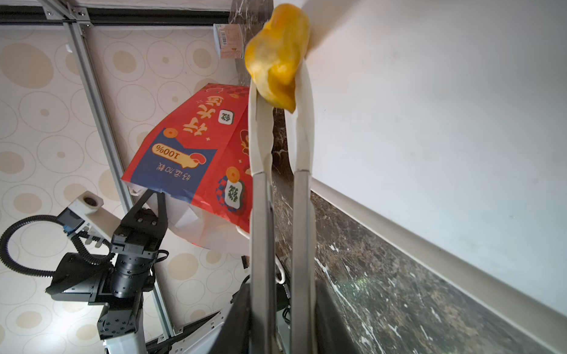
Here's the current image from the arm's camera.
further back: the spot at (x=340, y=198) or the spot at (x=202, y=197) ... the spot at (x=202, y=197)
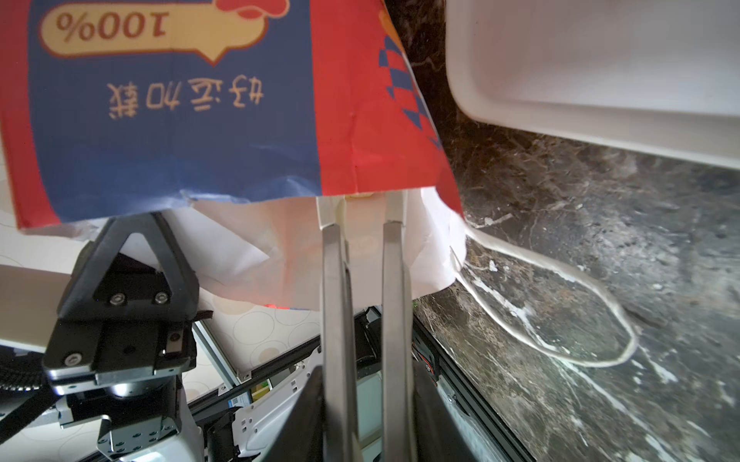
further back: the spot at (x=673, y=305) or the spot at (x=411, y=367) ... the spot at (x=673, y=305)
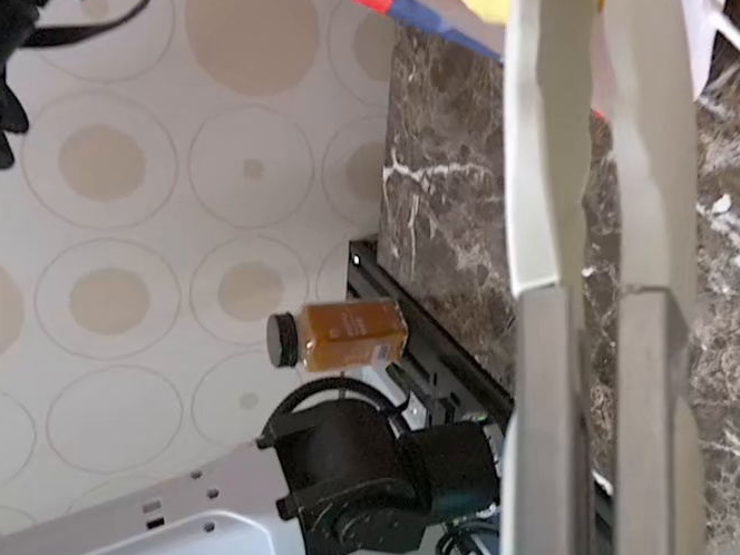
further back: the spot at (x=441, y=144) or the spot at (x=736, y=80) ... the spot at (x=441, y=144)
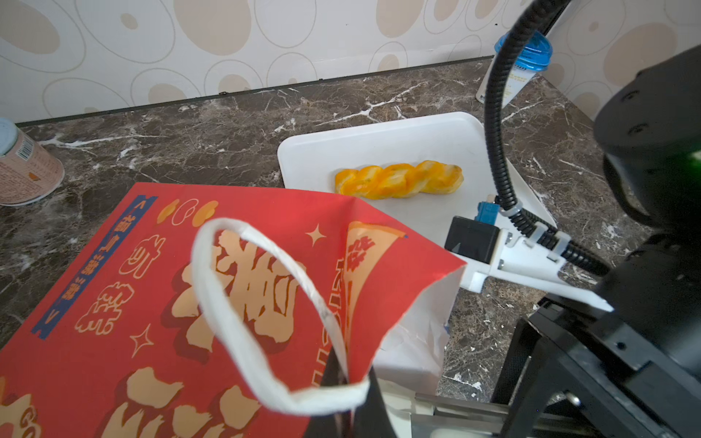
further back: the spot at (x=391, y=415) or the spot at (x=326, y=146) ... the spot at (x=326, y=146)
